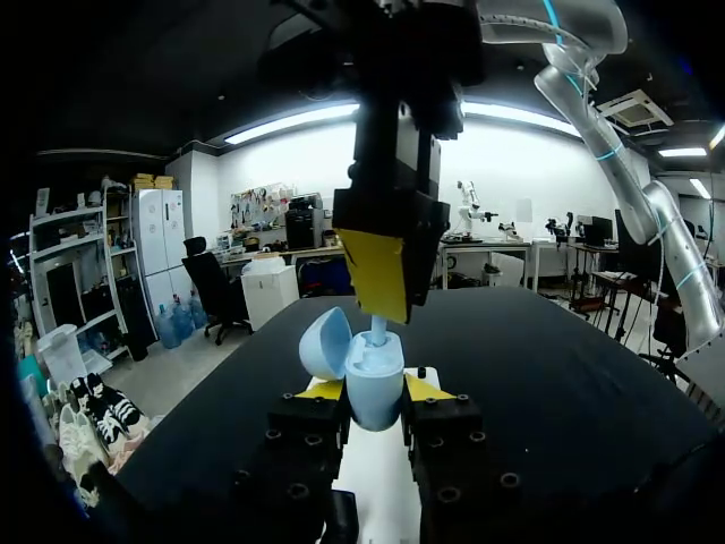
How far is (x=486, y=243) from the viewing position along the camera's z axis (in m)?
2.135

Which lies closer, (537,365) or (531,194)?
(537,365)

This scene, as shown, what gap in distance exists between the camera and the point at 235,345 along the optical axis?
2.006 meters

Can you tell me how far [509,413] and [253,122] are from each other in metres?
3.691

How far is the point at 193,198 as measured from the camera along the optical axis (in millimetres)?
2512

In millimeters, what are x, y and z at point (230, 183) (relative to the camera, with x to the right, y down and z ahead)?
(-2360, -1625, 3009)

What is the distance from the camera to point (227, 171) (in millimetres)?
2976

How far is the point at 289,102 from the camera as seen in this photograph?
2.262m

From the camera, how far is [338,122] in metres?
2.771

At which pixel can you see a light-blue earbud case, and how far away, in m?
[375,382], 0.091 m

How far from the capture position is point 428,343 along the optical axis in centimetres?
37.6

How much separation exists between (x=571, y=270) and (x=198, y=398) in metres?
4.086

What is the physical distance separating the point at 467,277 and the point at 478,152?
172.8 centimetres

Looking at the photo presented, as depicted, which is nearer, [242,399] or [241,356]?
[242,399]

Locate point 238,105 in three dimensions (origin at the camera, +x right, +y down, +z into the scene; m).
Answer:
(-1.997, -2.547, 2.221)

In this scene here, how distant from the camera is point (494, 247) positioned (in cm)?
214.8

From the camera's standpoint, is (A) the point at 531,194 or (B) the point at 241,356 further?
(A) the point at 531,194

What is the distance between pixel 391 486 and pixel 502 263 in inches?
116.00
